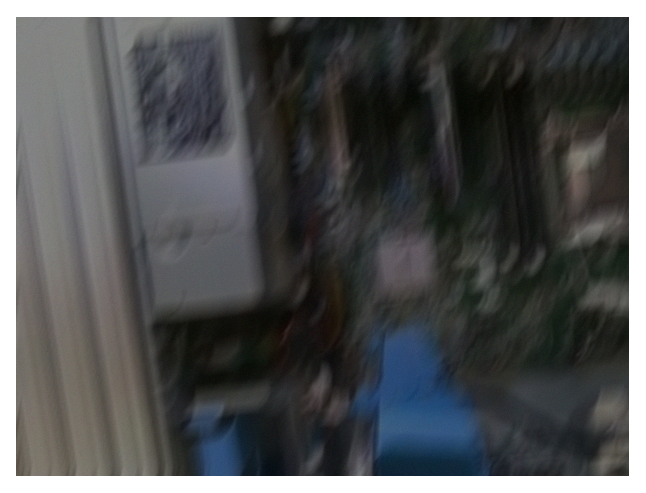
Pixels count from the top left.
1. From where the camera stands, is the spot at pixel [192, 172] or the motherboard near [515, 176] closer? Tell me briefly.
The spot at pixel [192, 172].
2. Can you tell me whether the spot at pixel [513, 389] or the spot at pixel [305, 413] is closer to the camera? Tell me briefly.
Going with the spot at pixel [305, 413].
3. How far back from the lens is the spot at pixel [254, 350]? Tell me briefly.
Estimated at 39.4 centimeters.
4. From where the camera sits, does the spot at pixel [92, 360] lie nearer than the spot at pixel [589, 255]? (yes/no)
No.
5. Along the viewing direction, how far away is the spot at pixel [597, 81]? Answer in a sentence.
The depth is 44.6 centimeters.
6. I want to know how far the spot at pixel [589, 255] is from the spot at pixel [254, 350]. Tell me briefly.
About 27.2 centimeters.
